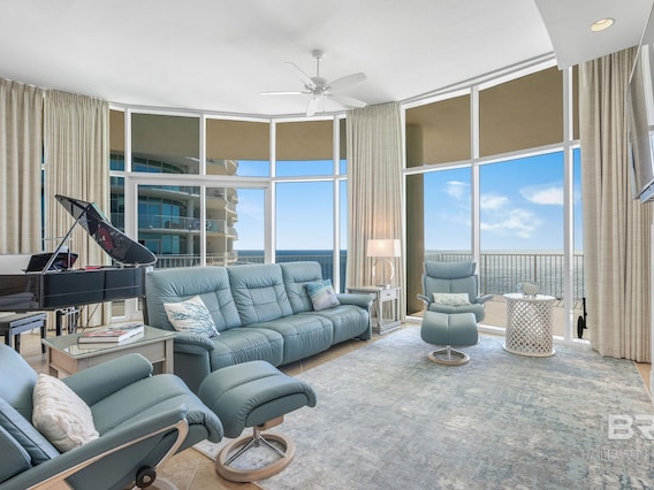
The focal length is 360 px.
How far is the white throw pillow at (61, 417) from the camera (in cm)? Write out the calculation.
Edges: (36, 381), (97, 439)
Real size ≈ 29.3 cm
Size in pixels = √((97 - 36)² + (439 - 381)²) = 84 px
Depth = focal length · real size / size in pixels = 360 · 29.3 / 84 = 125.6 cm
